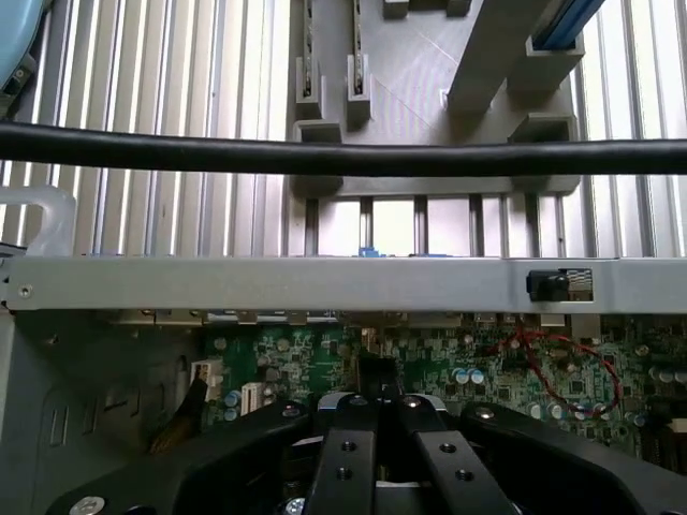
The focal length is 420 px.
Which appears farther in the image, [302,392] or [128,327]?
[302,392]

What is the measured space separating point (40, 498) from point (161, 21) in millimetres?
336

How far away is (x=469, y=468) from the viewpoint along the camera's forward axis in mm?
81

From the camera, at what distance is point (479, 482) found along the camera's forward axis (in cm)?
7.7

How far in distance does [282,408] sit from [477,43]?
227mm

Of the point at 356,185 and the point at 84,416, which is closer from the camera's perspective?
the point at 84,416

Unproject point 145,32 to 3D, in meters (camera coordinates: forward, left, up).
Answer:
(0.334, 0.158, 0.184)

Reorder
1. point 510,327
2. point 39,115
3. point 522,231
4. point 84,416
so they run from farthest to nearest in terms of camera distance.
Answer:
point 39,115 → point 522,231 → point 510,327 → point 84,416

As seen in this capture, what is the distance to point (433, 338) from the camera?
10.76 inches

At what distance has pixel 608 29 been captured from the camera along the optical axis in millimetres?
322

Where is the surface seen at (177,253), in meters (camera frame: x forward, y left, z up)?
(0.305, 0.120, 0.006)

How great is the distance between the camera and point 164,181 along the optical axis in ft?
1.031

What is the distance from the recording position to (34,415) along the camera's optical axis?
0.145m

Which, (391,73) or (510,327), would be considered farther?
(391,73)

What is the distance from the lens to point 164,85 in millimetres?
326

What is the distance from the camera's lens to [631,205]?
30.1 centimetres

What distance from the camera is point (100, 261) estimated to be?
13.1 centimetres

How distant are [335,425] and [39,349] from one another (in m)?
0.113

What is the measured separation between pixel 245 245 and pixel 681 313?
0.251m

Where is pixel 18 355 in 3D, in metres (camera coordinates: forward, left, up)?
(0.137, 0.106, -0.031)

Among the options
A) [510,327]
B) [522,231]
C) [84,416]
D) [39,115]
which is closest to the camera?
[84,416]

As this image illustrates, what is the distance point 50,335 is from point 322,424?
10.7cm

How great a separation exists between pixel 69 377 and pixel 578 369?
276mm
